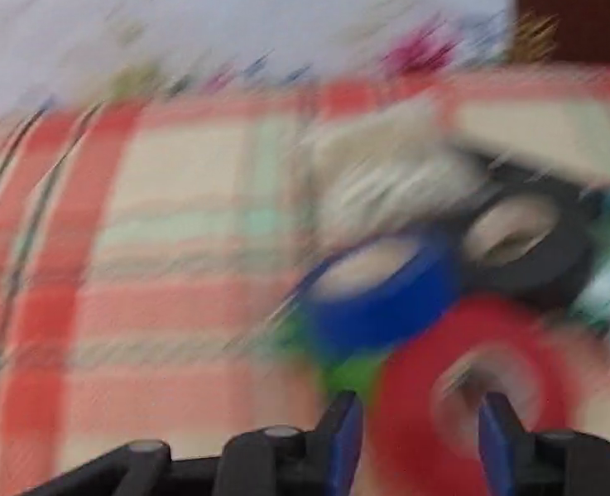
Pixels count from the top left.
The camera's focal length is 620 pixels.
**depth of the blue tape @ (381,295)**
218 mm

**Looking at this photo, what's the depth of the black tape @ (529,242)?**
243 mm

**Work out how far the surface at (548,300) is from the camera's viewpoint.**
232 mm

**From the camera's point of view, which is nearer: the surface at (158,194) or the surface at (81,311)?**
The surface at (81,311)

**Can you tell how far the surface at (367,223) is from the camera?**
279 mm

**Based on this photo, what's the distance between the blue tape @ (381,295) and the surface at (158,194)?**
158 mm

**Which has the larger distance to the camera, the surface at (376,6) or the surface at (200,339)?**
The surface at (376,6)

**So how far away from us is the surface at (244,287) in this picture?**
274 mm

